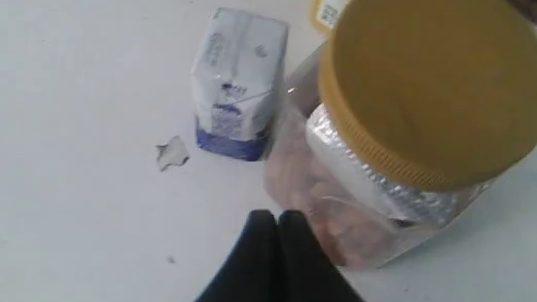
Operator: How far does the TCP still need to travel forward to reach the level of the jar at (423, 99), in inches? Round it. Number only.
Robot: 3
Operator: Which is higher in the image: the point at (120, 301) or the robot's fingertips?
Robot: the robot's fingertips
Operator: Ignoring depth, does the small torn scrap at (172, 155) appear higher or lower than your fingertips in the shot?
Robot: higher
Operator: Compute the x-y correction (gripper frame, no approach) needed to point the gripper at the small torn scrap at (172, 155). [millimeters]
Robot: 67 left; 73 down
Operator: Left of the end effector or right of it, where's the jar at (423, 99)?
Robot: right
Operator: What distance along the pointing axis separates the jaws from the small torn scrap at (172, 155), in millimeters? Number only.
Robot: 205
